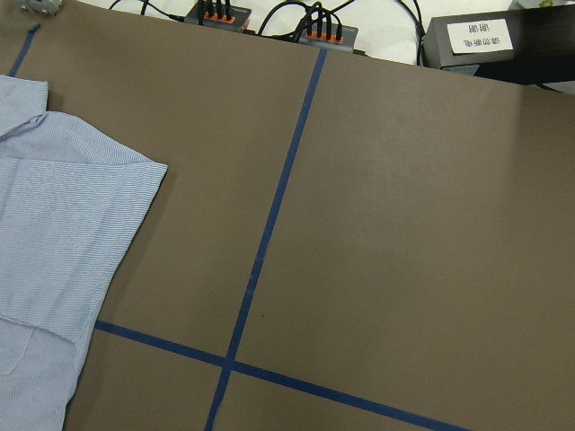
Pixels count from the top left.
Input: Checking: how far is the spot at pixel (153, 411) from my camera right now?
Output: The camera is 431mm from the spot at pixel (153, 411).
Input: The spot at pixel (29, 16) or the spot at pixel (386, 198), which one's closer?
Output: Should be the spot at pixel (386, 198).
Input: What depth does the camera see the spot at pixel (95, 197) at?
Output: Close to 502mm.
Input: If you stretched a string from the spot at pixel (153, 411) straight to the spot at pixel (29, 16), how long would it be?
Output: approx 553mm
